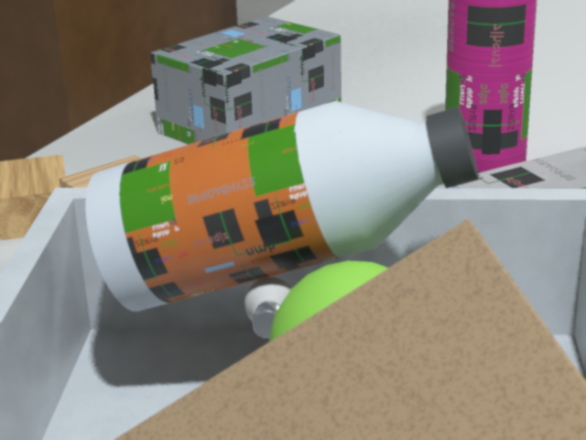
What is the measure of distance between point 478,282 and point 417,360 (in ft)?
0.080

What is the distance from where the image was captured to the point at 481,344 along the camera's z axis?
9.89 inches

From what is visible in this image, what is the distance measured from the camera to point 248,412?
0.271 meters

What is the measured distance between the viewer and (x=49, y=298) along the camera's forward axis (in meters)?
0.478

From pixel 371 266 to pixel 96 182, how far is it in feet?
0.400

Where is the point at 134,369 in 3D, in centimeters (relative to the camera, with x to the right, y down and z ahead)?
(-7.4, 7.0, 51.3)

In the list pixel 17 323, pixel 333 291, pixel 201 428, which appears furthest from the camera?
pixel 17 323

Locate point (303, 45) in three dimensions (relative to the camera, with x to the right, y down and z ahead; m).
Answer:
(0.007, -0.121, 0.762)

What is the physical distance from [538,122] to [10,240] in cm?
37.6

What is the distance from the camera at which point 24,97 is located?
2.109 metres

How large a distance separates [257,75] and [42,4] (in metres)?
1.364

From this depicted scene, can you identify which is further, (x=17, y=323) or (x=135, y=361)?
(x=135, y=361)

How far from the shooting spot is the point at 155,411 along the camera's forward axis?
19.04 inches

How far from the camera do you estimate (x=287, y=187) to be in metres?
0.418

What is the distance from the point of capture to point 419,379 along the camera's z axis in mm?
253

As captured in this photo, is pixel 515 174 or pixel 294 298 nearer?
pixel 294 298

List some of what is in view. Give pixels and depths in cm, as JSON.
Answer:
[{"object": "bottle", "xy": [267, 199], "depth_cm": 42.0}, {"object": "bulb", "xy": [265, 302], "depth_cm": 43.7}]

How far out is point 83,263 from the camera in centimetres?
52.9
